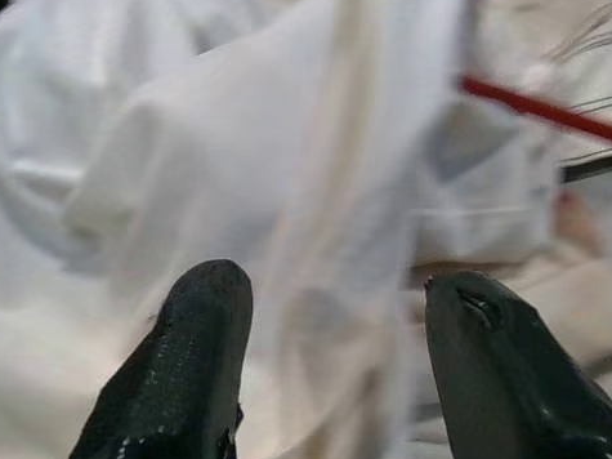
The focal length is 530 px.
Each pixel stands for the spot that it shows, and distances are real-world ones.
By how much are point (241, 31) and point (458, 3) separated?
0.092 meters

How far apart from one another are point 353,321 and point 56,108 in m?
0.116

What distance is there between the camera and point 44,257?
0.155m

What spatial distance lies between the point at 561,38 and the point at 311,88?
246 mm

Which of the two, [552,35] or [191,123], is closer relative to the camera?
[191,123]

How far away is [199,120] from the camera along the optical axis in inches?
5.45

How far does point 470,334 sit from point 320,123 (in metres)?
0.073

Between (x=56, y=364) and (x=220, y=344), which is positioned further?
(x=56, y=364)

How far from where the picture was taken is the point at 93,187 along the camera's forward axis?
0.492ft

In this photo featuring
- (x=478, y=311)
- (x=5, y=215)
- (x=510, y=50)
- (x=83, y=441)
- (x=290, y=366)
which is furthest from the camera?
(x=510, y=50)

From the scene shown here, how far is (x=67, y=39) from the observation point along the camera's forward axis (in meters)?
0.176

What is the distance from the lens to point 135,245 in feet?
0.480

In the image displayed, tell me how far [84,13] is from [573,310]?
0.630 ft

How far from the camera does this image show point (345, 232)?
11.9 cm

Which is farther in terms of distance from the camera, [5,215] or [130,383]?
[5,215]

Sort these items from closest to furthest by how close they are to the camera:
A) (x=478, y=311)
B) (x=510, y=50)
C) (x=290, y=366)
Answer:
(x=478, y=311) < (x=290, y=366) < (x=510, y=50)

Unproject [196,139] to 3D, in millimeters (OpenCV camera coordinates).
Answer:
(-29, -24, 139)

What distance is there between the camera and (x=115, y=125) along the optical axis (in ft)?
0.485

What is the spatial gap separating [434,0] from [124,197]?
9.9 centimetres

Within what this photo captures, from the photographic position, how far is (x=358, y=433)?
11.3cm

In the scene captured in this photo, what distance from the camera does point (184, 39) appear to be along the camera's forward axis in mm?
187

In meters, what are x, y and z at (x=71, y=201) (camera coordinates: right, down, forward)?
(-0.069, -0.008, 0.152)

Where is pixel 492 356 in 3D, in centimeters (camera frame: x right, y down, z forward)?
(2.6, 1.8, 7.2)
